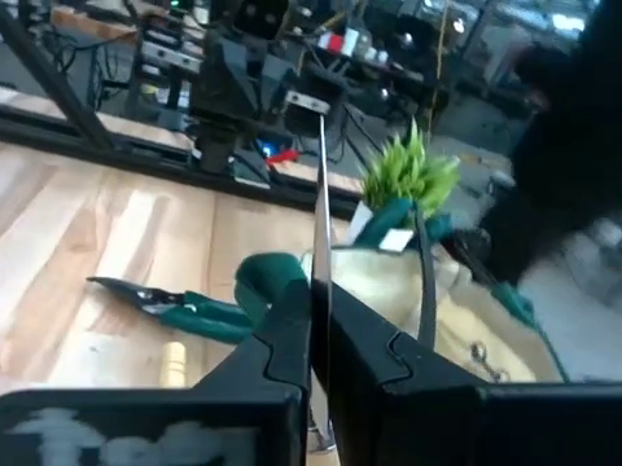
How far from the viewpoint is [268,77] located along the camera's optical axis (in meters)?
0.318

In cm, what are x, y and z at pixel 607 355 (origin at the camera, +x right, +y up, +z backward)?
(156.3, -64.9, -233.1)

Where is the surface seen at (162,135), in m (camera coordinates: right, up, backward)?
(-0.230, 0.151, -0.634)

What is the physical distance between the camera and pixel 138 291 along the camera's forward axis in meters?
0.333

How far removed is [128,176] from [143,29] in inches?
9.02

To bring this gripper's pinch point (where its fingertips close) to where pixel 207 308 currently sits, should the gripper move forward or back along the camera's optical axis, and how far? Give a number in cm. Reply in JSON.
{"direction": "forward", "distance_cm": 22.9}

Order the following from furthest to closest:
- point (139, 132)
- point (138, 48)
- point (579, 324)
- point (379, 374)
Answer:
point (579, 324) → point (139, 132) → point (138, 48) → point (379, 374)

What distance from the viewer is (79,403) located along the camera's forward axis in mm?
32

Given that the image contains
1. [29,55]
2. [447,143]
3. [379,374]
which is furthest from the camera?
[447,143]

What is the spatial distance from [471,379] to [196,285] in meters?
0.347

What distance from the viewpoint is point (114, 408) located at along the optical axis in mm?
32

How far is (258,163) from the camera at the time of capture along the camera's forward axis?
23.14 inches

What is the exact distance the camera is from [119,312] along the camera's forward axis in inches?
12.71

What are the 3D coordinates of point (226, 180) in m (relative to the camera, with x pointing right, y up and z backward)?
(-0.113, 0.070, -0.552)

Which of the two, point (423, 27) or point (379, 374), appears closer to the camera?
point (379, 374)

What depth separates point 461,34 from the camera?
14.333 ft

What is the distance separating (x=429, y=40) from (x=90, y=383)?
4666 mm

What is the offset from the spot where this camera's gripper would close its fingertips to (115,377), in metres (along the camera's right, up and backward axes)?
(-0.135, -0.080, -0.165)

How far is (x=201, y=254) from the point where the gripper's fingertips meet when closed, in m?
0.337

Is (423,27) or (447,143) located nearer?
(423,27)

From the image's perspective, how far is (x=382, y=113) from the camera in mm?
4727

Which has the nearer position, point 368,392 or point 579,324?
point 368,392

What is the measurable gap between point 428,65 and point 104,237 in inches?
178.25

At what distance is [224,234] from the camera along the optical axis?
47.2cm

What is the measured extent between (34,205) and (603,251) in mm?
3602

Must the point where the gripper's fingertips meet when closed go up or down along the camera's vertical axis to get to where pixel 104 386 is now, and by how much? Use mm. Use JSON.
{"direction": "down", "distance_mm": 83}

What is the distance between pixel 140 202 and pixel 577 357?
2.409 m
